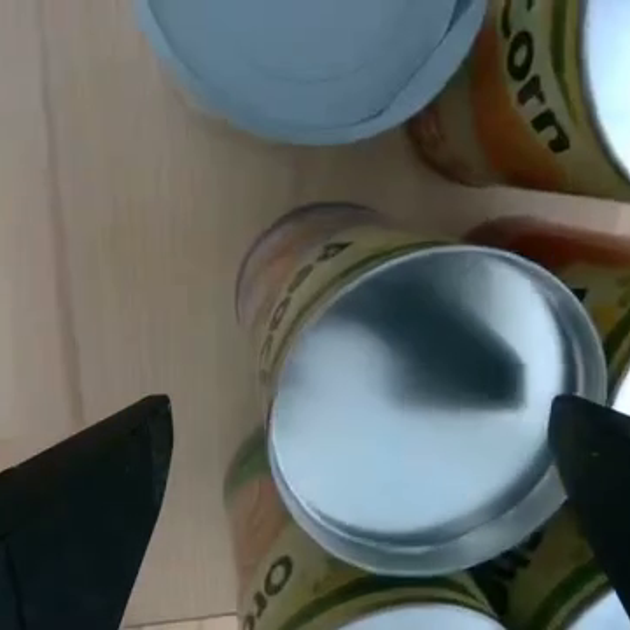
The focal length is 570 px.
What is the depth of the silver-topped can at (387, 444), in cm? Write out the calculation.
Actual size ≈ 6.9 cm
Edge pixels: (351, 562), (451, 243)
Apparent size = sqrt((451 - 351)^2 + (562 - 243)^2) = 334 px
Depth = focal length * actual size / apparent size = 570 * 6.9 / 334 = 11.8 cm
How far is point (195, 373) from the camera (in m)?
0.207
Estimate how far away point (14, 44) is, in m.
0.206
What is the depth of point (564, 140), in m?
0.113
